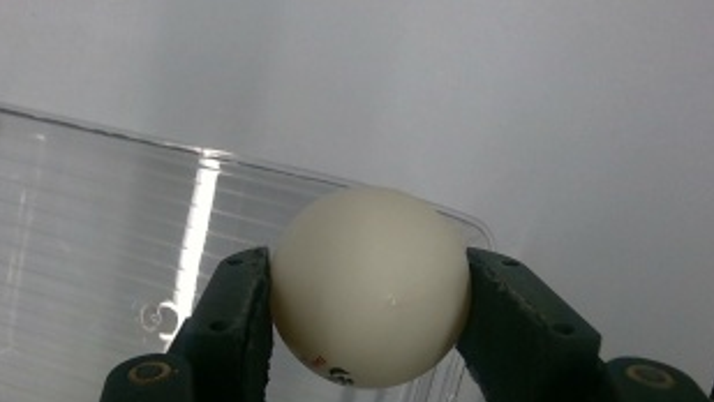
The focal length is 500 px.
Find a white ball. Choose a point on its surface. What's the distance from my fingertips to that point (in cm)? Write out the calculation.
Where the fingertips would meet: pixel (366, 290), depth ≈ 11.4 cm
White ball: pixel (368, 299), depth ≈ 7.6 cm
Ahead = object depth - fingertip depth = 7.6 - 11.4 = -3.8 cm
Right of the fingertips ≈ -0.3 cm
Down from the fingertips ≈ -0.1 cm
Distance = √(ahead² + right² + down²) = √((-3.8)² + (-0.3)² + (-0.1)²) = 3.8 cm
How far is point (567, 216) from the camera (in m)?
0.217
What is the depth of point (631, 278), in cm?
21.6
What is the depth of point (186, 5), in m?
0.229
